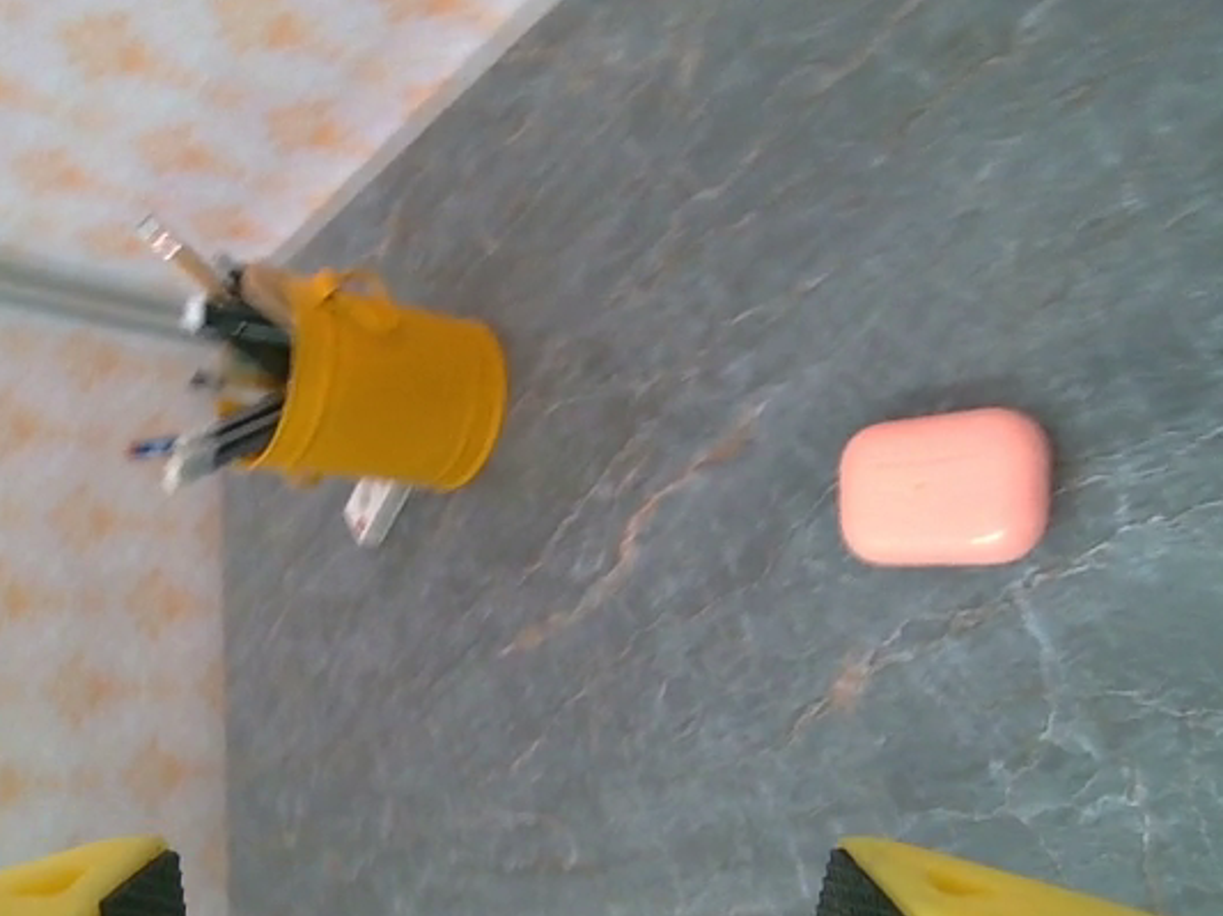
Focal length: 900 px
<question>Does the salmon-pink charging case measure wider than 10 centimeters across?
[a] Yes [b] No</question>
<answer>b</answer>
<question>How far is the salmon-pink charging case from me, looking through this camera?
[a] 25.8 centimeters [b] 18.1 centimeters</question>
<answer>a</answer>
